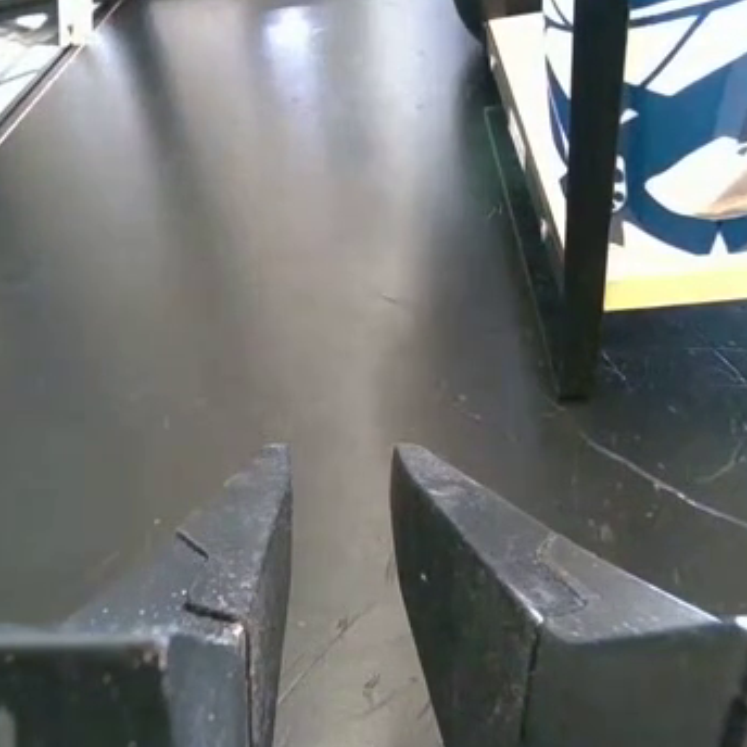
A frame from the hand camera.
Hand cam up/down from the gripper axis for the blue-patterned mug @ (695, 96) ... Up.
the blue-patterned mug @ (695, 96) depth along approach from the jaw tips ... 2.5 inches.
the rack post @ (587, 194) offset from gripper (L/R) ... Right by 2.4 inches.
the blue-patterned mug @ (695, 96) L/R of the gripper ... Right.
EE vertical move in image to aim at the rack post @ (587, 194) ... Up.
end effector to the rack post @ (587, 194) axial ... 3.1 inches.
